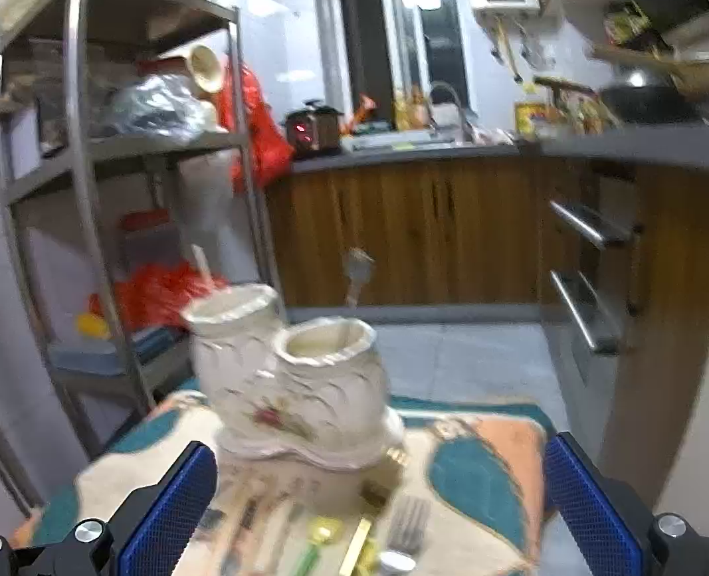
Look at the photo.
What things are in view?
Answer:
In view are a ceramic utensil holder, a fork and other utensils, a patterned cloth, a metal shelf rack, red plastic bags, wooden cabinets, a faucet, a cooker and a wok.
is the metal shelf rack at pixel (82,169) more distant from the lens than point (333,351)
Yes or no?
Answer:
Yes
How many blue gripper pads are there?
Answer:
Two blue pads.
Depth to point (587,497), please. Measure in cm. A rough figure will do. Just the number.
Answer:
7
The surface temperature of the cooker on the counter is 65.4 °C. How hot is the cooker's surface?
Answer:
The cooker's surface is at 65.4 °C.
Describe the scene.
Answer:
This is a kitchen with wooden cabinets, a dark counter and a metal shelf rack on the left. In front, a cream ceramic utensil holder stands on a patterned cloth, with a fork and other utensils lying before it. Two blue gripper pads show at the bottom corners.
